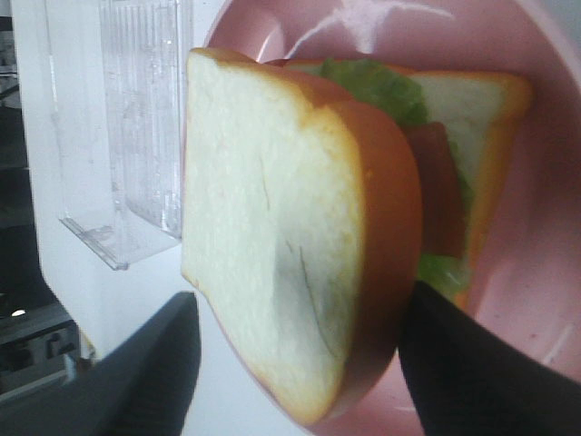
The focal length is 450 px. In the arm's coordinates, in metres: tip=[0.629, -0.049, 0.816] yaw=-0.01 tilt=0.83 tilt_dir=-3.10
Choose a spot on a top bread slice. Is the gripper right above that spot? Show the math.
Top bread slice: at (301, 242)
Spot straight below the gripper: (291, 319)
Gap right in the picture: about 0.001 m
Gap up in the picture: about 0.022 m
Picture right, in the arm's axes = (cos(yaw), sin(yaw)) = (cos(-0.01), sin(-0.01)) = (1.000, -0.010)
Picture up, in the arm's axes = (-sin(yaw), cos(yaw)) = (0.010, 1.000)
Move = gap right * picture right + gap up * picture up = 0.001 * (1.000, -0.010) + 0.022 * (0.010, 1.000) = (0.001, 0.022) m
Goal = tip + move = (0.629, -0.049) + (0.001, 0.022) = (0.630, -0.027) m
Length of the move = sqrt(0.001^2 + 0.022^2) = 0.022 m
Lined up (within 0.02 m)? 0.022 >= 0.02, so no
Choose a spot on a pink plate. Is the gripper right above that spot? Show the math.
Pink plate: at (525, 295)
Spot straight below the gripper: (291, 319)
Gap right in the picture: about 0.033 m
Gap up in the picture: about -0.011 m, after correcting for the viewing angle (in raw pixels, the point is above the landing spot)
Picture right, in the arm's axes = (cos(yaw), sin(yaw)) = (cos(-0.01), sin(-0.01)) = (1.000, -0.010)
Picture up, in the arm's axes = (-sin(yaw), cos(yaw)) = (0.010, 1.000)
Move = gap right * picture right + gap up * picture up = 0.033 * (1.000, -0.010) + (-0.011) * (0.010, 1.000) = (0.033, -0.011) m
Goal = tip + move = (0.629, -0.049) + (0.033, -0.011) = (0.662, -0.060) m
Length of the move = sqrt(0.033^2 + (-0.011)^2) = 0.035 m
Lined up (within 0.02 m)? 0.035 >= 0.02, so no
